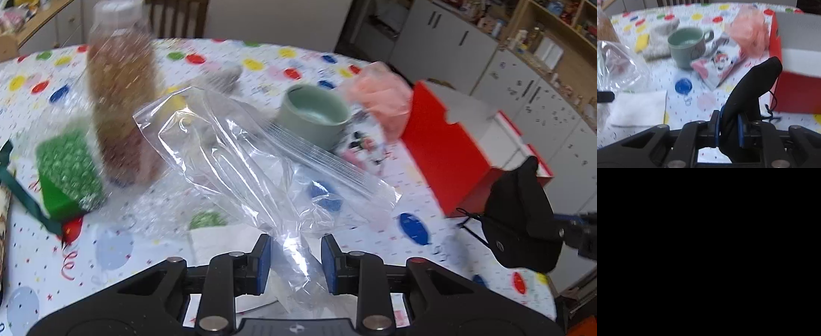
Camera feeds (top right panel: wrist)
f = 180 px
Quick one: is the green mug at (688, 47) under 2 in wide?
no
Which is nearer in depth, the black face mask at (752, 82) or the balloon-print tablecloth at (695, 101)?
the black face mask
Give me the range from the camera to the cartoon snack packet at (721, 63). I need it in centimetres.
about 36.7 cm
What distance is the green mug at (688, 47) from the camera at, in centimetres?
about 34.8 cm
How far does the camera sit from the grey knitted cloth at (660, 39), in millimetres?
about 436 mm
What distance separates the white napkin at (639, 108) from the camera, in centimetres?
about 32.0 cm
